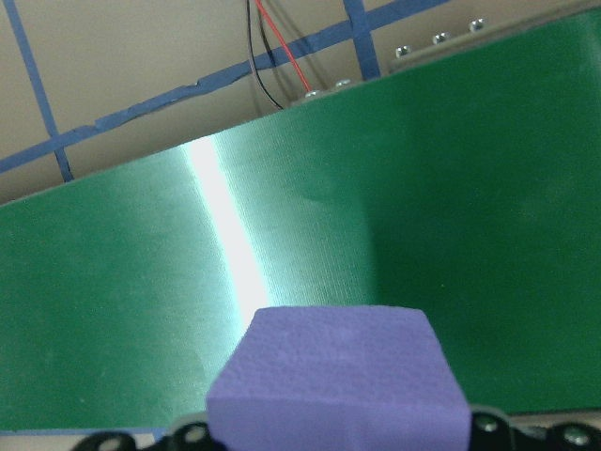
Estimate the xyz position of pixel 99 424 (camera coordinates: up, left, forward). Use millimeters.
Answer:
(-128, 131, 277)

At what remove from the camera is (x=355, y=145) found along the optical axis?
19.3 centimetres

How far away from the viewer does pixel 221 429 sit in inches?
4.15

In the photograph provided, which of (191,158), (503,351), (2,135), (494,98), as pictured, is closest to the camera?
(494,98)

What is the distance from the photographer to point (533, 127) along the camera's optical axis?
6.73 inches

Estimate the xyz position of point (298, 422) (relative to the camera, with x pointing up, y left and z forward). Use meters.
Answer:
(-0.048, 0.002, 0.106)

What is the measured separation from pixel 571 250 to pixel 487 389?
0.073 meters

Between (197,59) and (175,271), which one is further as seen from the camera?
(197,59)

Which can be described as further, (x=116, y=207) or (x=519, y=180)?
(x=116, y=207)

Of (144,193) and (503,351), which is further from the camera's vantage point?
(144,193)

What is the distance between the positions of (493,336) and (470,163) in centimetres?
7.9

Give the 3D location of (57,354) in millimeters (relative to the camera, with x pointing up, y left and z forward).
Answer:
(-83, 158, 277)

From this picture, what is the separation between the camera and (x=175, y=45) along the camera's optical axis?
285mm

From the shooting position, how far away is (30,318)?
0.278m

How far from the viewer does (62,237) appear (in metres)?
0.256

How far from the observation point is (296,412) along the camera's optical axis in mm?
106

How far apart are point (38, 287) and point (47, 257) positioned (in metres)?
0.022

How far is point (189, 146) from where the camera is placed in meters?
0.219

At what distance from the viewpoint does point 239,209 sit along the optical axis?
0.713 ft

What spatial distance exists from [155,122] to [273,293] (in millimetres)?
159

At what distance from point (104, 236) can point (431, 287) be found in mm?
179

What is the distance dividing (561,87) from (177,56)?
22.6 centimetres

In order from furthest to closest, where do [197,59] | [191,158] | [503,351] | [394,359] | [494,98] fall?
[197,59] → [191,158] → [503,351] → [494,98] → [394,359]
